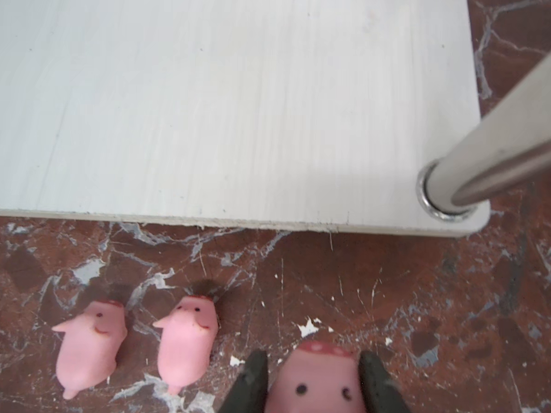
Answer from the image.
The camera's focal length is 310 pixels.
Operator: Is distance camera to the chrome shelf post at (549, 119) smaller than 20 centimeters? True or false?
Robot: true
